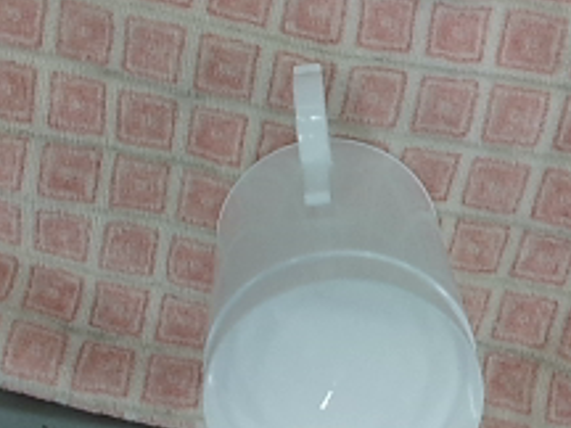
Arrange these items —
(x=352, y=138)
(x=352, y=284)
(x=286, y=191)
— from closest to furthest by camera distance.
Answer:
(x=352, y=284) < (x=286, y=191) < (x=352, y=138)

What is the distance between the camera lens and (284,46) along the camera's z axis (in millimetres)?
234

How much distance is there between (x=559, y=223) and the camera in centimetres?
25.5

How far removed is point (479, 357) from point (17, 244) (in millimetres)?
159

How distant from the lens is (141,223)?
26.2 cm

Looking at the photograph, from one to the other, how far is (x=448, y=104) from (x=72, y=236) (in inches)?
4.99

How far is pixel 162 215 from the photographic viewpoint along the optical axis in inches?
10.25

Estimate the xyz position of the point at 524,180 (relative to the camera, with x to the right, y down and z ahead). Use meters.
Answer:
(0.075, -0.010, 0.252)

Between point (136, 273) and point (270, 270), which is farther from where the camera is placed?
point (136, 273)

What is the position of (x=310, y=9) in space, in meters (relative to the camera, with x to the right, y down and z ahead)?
(0.007, -0.059, 0.232)

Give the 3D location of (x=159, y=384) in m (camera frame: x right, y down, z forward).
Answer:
(-0.041, 0.055, 0.265)

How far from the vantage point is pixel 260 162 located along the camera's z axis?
0.247 metres

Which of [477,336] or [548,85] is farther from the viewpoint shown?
[477,336]

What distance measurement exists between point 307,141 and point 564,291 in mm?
115

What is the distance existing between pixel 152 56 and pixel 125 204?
0.050 meters

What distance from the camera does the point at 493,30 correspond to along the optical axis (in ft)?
0.791

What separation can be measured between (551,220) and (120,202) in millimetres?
137

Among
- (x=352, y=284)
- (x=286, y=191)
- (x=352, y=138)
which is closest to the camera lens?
(x=352, y=284)

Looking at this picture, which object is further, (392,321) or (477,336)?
(477,336)

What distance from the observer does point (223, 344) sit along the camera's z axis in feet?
0.607

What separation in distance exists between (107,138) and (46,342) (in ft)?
0.226

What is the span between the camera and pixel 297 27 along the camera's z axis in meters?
0.234

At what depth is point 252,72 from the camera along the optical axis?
236mm
